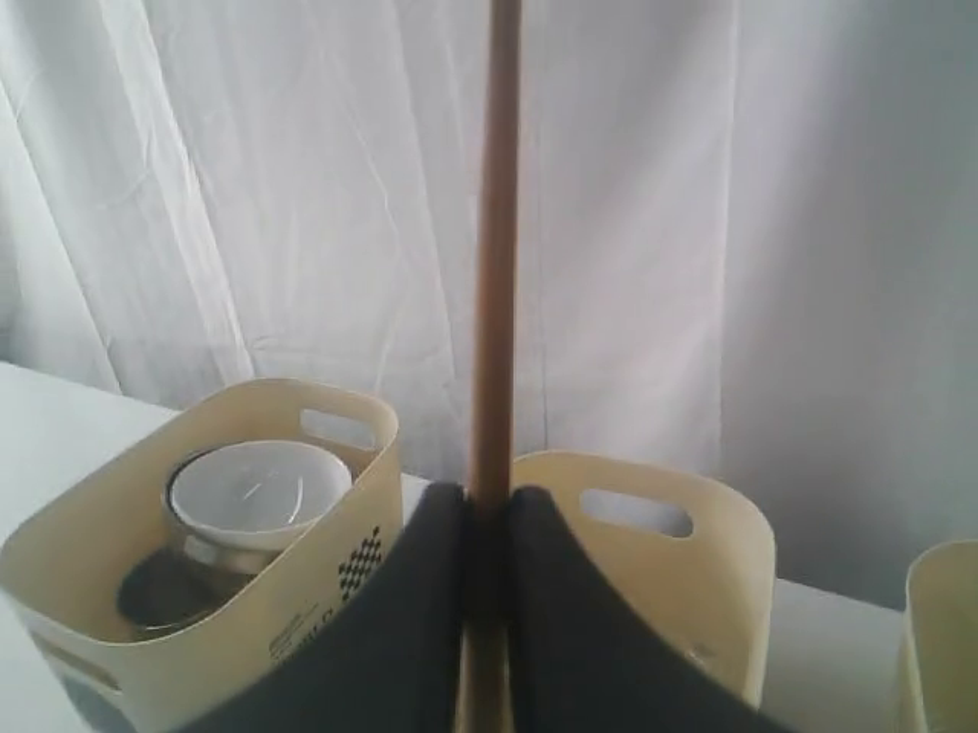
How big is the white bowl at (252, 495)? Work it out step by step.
Physical span ≈ 11.5 cm
Opposite edges: (170, 495), (341, 495)
Span in the image = 341 - 170 = 171 px
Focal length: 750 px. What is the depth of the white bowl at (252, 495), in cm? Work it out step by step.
Distance from the camera = focal length * physical span / span in the image = 750 * 11.5 / 171 = 50.4 cm
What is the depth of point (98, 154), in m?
0.852
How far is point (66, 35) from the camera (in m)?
0.783
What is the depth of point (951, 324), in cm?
50.5
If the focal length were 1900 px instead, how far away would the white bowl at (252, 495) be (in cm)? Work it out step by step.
Distance from the camera = focal length * physical span / span in the image = 1900 * 11.5 / 171 = 127.8 cm
